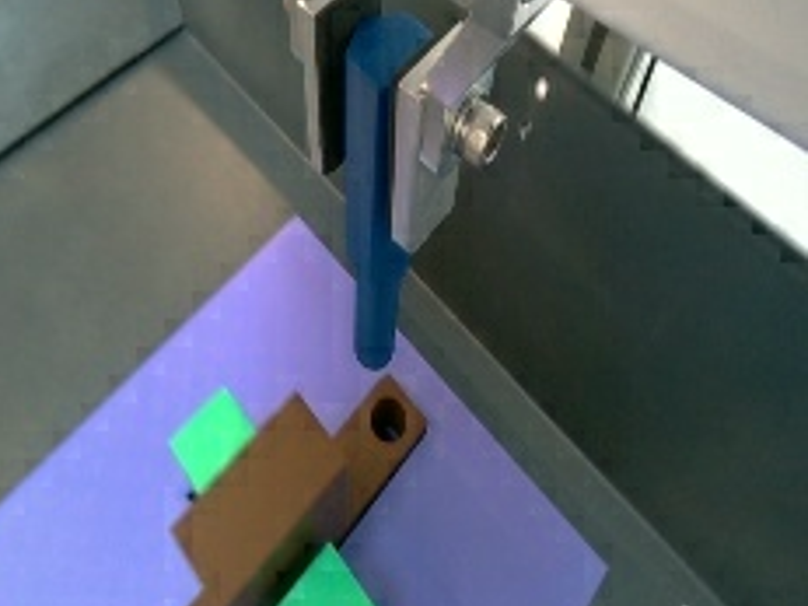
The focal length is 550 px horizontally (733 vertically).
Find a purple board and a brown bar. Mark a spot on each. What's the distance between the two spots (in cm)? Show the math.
Purple board: at (505, 583), depth ≈ 26.2 cm
Brown bar: at (267, 562), depth ≈ 19.2 cm
Offset across the image ≈ 11.0 cm
Depth offset = 26.2 − 19.2 = 7.0 cm
Distance = √(offset across the image² + depth offset²) = √(11.0² + 7.0²) = 13.0 cm
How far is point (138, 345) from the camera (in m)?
0.370
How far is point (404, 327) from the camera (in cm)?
38.2
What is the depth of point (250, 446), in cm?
20.6
